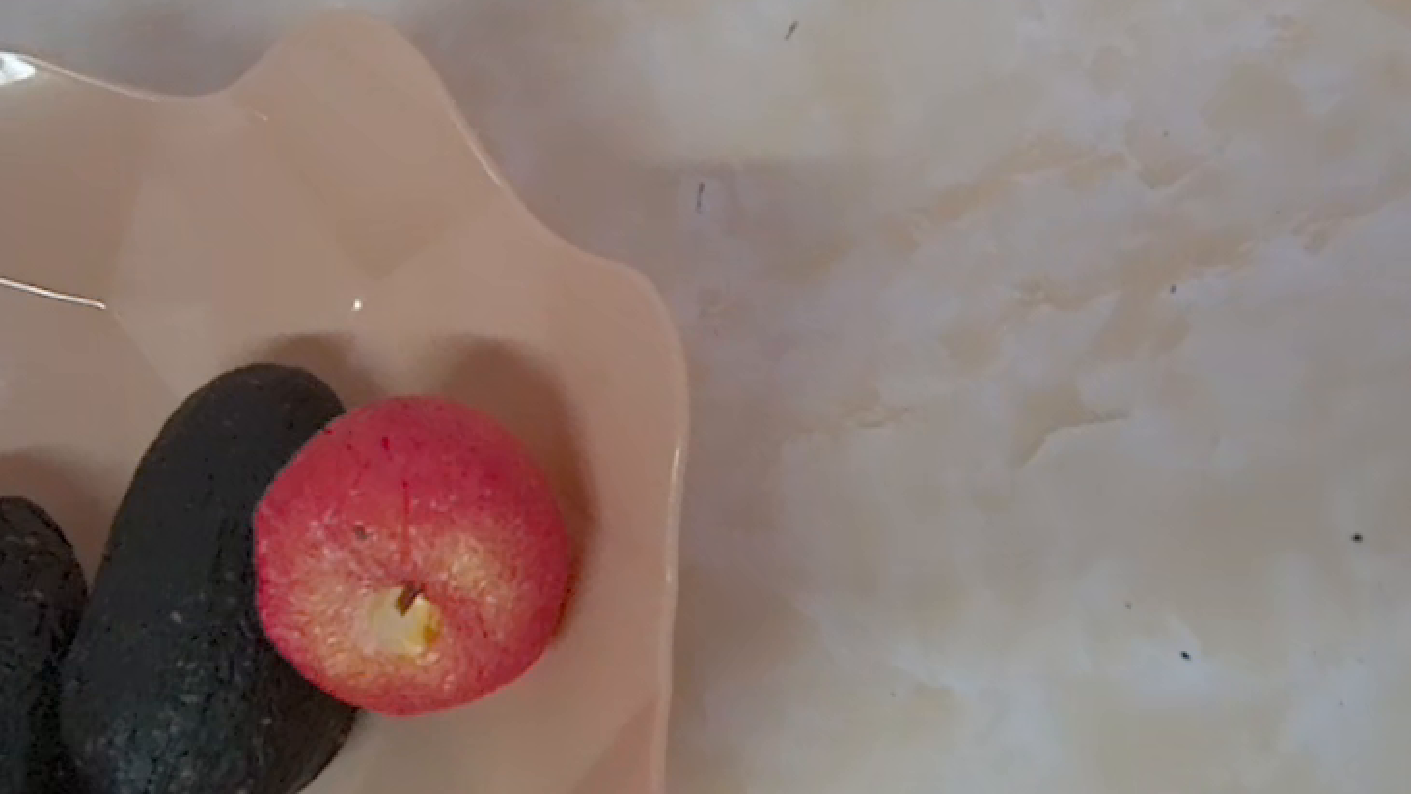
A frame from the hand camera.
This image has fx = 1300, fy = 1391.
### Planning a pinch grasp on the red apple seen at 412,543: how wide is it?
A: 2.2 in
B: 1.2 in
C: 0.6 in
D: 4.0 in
A

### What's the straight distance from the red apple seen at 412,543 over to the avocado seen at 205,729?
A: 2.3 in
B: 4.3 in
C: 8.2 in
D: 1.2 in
A

